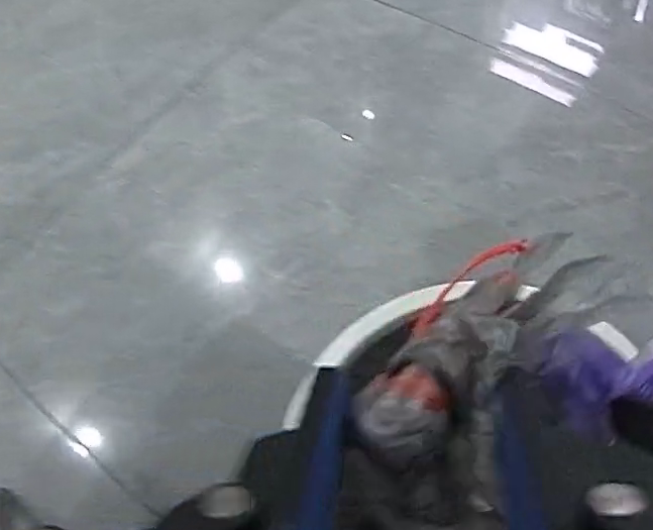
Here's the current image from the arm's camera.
What's the distance from my viewpoint to the spot at pixel (526, 453) in centimeters? Just the number. Answer: 9.0
Figure out whether the spot at pixel (37, 415) or the spot at pixel (134, 93) is nearer the camera. Answer: spot at pixel (37, 415)
distance from camera to the spot at pixel (216, 32) in centimeters? Just the number. Answer: 96.0
If I'm looking through this camera, how far away is the spot at pixel (322, 176) in centimeters? Just the number. Answer: 79.2
Camera-to-spot at pixel (89, 69) range in centimeters? Just the number. Answer: 94.1
